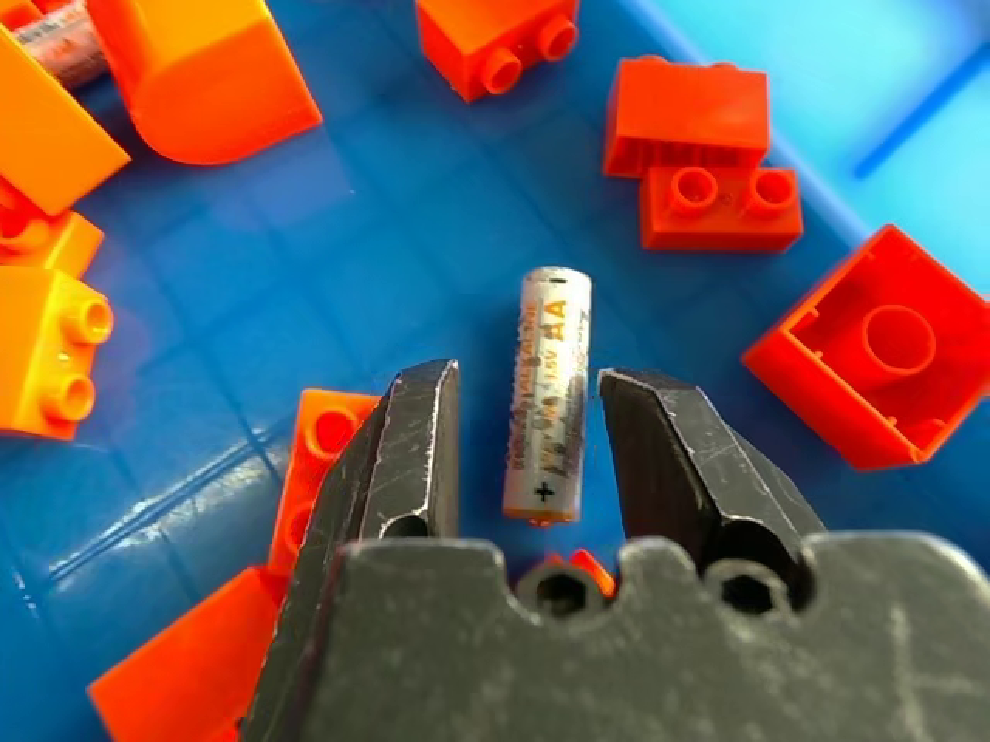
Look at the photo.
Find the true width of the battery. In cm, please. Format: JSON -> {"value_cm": 1.3}
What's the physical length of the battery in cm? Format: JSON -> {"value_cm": 4.9}
